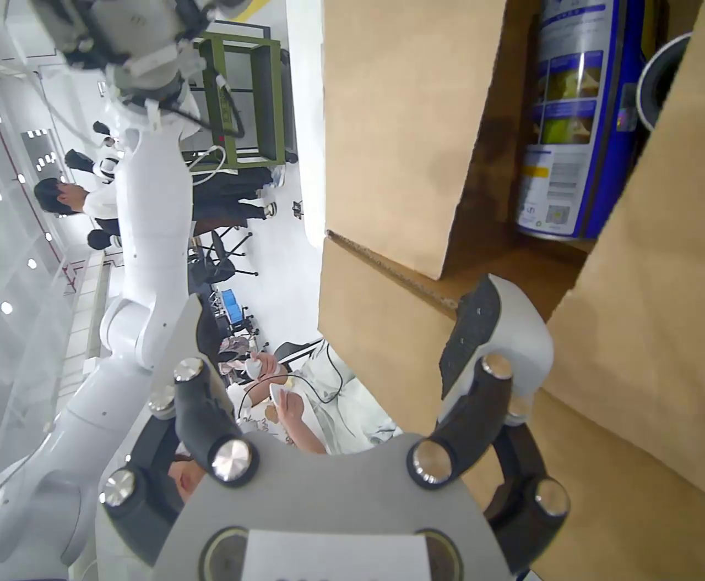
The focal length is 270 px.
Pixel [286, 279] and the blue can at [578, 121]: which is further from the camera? pixel [286, 279]
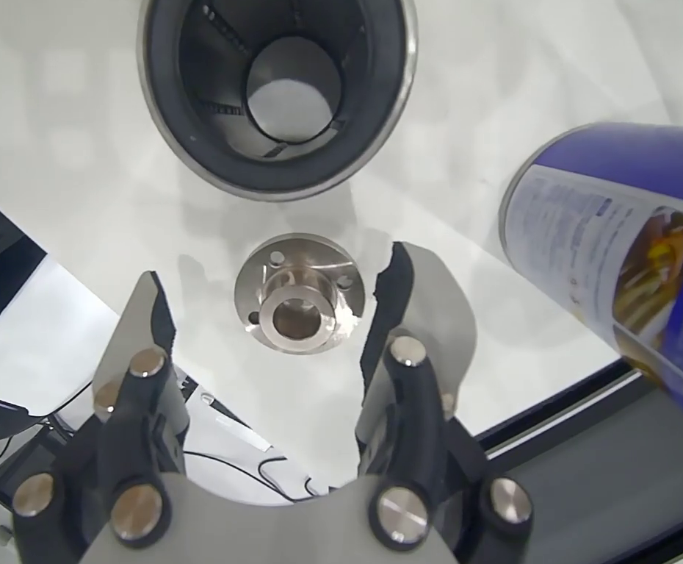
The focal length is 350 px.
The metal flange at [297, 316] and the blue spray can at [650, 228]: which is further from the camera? the metal flange
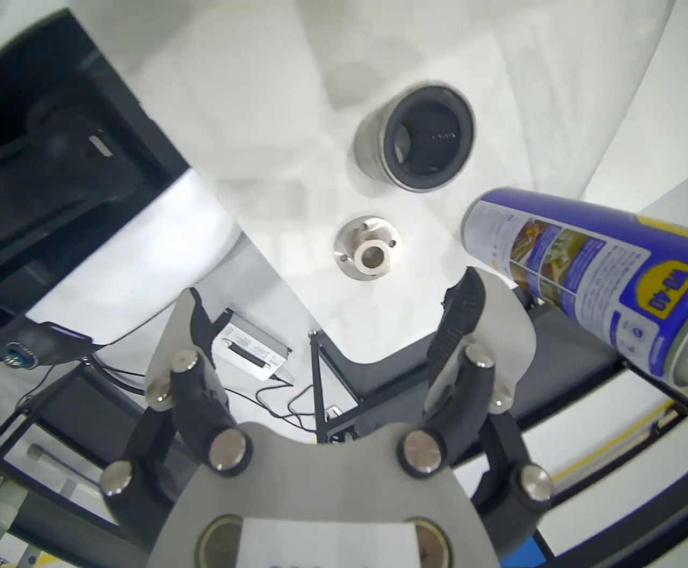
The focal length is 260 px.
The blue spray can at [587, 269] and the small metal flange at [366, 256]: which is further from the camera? the small metal flange
